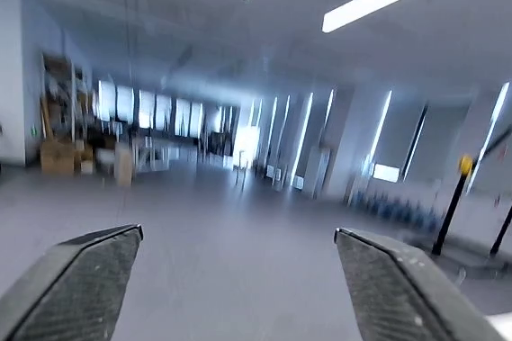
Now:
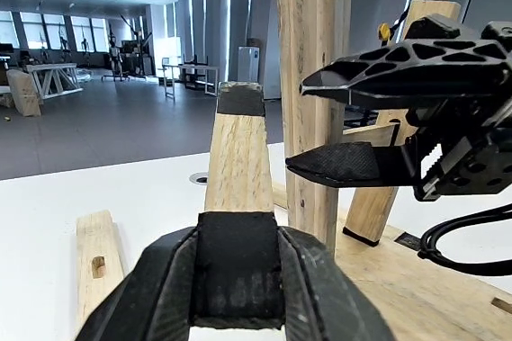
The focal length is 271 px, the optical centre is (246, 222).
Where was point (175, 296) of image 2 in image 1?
on the gripper
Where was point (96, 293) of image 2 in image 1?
out of view
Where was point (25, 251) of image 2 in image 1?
out of view
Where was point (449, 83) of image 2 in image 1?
out of view
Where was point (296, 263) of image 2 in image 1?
on the gripper
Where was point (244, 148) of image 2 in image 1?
out of view
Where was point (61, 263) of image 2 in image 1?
out of view
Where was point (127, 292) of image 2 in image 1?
on the gripper
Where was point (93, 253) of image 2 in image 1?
out of view
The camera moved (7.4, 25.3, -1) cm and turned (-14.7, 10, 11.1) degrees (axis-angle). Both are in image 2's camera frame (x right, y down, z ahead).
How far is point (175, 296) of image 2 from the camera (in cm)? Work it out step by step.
Match in image 1: it moves with the camera, so can't triangulate
Depth ≈ 6.9 cm
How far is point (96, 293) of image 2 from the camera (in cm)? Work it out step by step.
Match in image 1: out of view, so can't triangulate
Depth ≈ 21.6 cm
